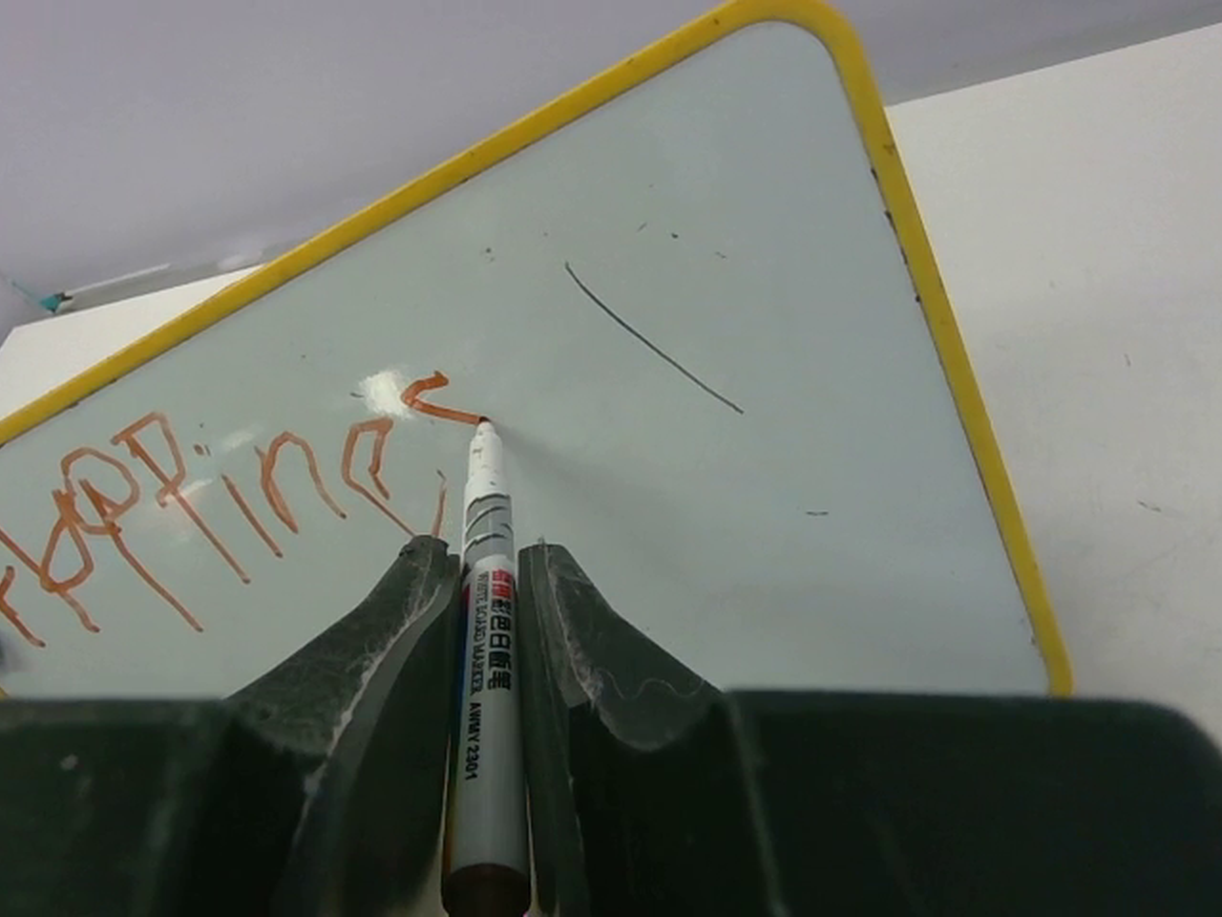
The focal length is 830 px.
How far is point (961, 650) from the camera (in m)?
0.221
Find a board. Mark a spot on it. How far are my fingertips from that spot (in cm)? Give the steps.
Where the fingertips would meet: at (488, 558), depth ≈ 14.9 cm
Board: at (644, 285), depth ≈ 19.0 cm
Ahead = object depth - fingertip depth = 19.0 - 14.9 = 4.1 cm
Right of the fingertips ≈ 3.5 cm
Down from the fingertips ≈ -5.8 cm
Total distance = √(ahead² + right² + down²) = √(4.1² + 3.5² + (-5.8)²) = 7.9 cm
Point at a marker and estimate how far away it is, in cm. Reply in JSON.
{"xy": [485, 822], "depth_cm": 8.7}
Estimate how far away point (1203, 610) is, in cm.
24.7
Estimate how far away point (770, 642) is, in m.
0.227
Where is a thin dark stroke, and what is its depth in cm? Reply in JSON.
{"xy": [592, 297], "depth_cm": 19.2}
